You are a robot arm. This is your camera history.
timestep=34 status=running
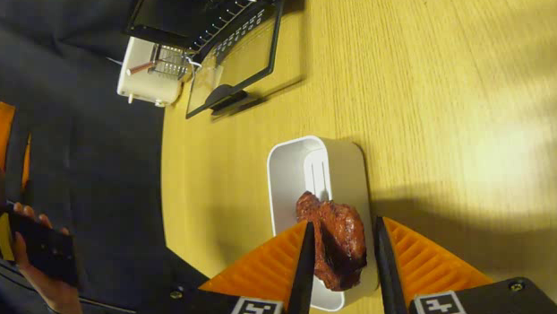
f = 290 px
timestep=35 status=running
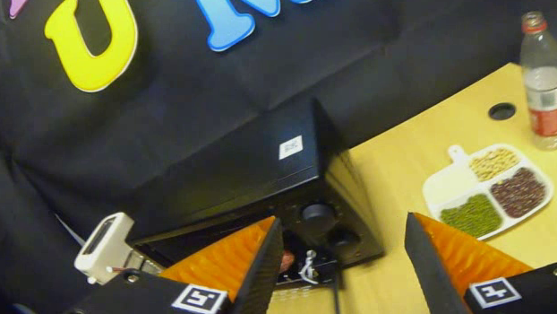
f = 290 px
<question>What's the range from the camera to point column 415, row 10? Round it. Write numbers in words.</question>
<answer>Forty-three centimetres.</answer>
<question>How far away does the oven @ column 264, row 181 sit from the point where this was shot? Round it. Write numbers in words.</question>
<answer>Thirty-one centimetres.</answer>
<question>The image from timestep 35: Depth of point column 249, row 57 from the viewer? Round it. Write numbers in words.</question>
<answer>Fifty-two centimetres.</answer>
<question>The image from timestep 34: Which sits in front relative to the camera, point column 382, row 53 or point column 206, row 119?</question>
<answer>Point column 382, row 53.</answer>
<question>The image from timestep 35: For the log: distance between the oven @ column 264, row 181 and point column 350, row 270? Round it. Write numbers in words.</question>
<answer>Nineteen centimetres.</answer>
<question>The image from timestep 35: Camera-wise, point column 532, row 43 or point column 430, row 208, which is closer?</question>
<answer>Point column 532, row 43.</answer>
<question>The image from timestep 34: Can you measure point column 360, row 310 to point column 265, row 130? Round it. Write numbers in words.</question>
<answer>Twenty-five centimetres.</answer>
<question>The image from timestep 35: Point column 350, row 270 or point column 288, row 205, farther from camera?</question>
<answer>Point column 350, row 270.</answer>
